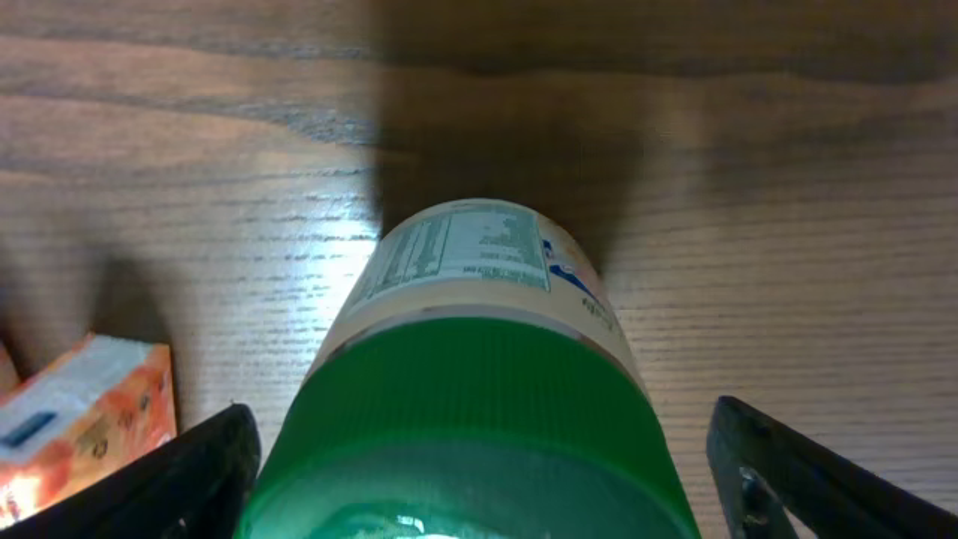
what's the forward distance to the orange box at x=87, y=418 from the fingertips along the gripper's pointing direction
2.3 centimeters
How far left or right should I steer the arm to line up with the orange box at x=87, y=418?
9.9 centimeters to the left
